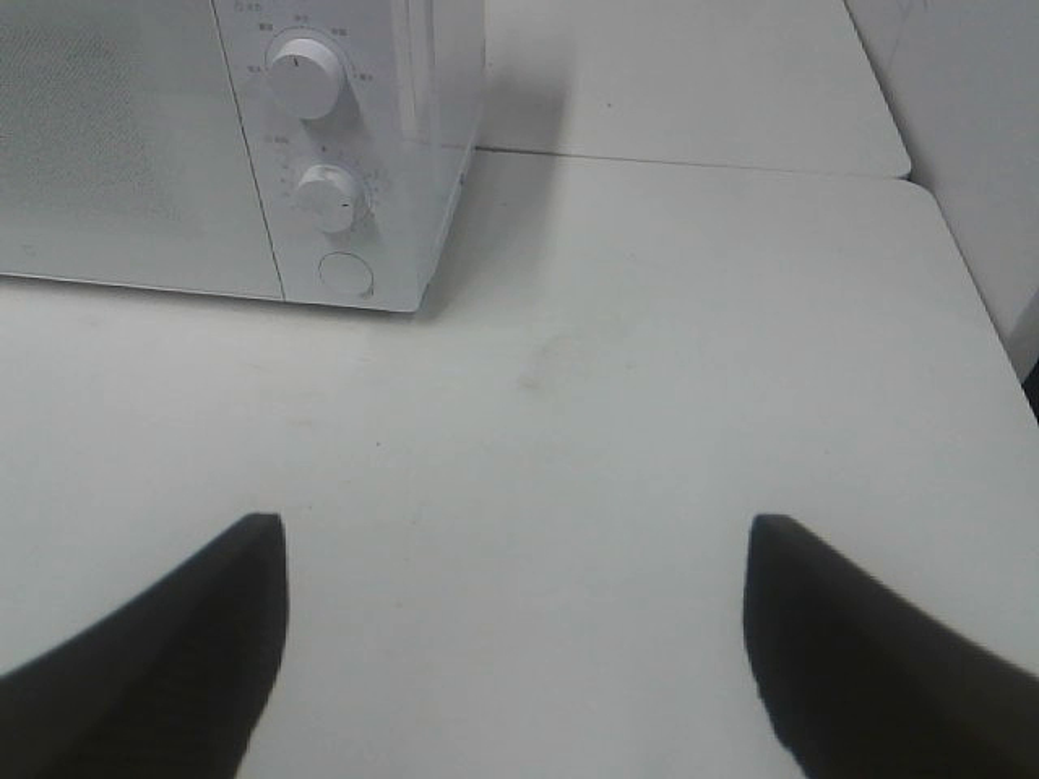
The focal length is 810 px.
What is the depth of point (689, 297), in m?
0.57
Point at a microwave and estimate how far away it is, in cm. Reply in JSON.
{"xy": [271, 150], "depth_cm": 46.6}
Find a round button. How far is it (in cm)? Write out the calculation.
Location: (304, 72)
Opposite edges: (280, 103), (332, 52)
Span in pixels = √((332 - 280)² + (103 - 52)²) = 73 px
Real span ≈ 3.8 cm
Depth = focal length · real span / span in pixels = 810 · 3.8 / 73 = 42.2 cm
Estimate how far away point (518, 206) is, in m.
0.66
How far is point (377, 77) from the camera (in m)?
0.43
